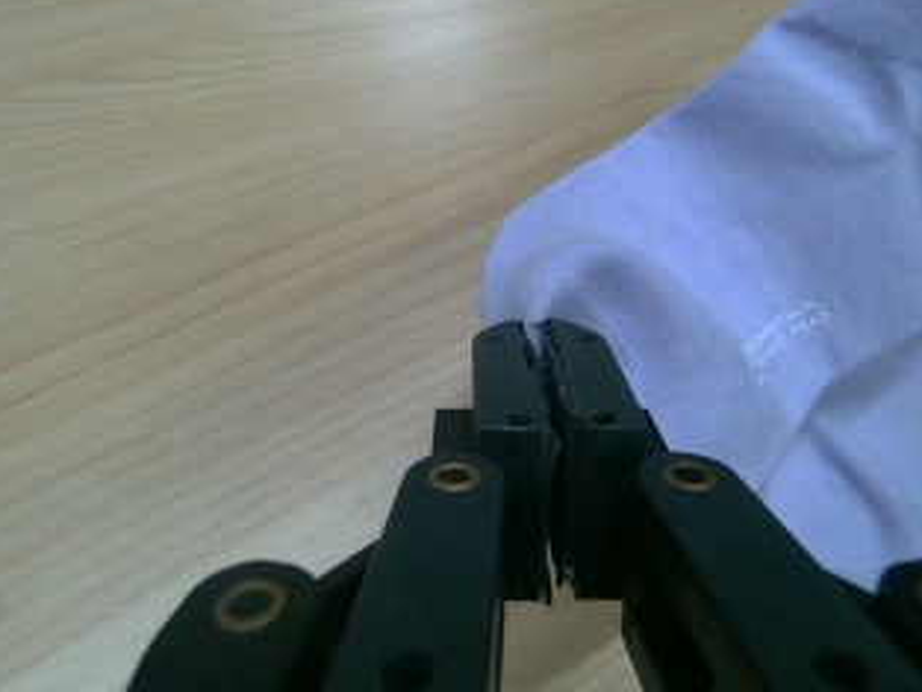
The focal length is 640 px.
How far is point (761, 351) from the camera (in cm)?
14.4
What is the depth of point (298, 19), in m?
0.253
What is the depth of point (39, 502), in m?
0.156
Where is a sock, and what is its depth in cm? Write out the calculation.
Position in the image: (773, 237)
Endpoints: (704, 86), (921, 334)
Size in pixels = √((921 − 704)² + (334 − 86)²) = 330 px
Physical size ≈ 8.0 cm
Depth = focal length × physical size ÷ size in pixels = 640 × 8.0 ÷ 330 = 15.5 cm
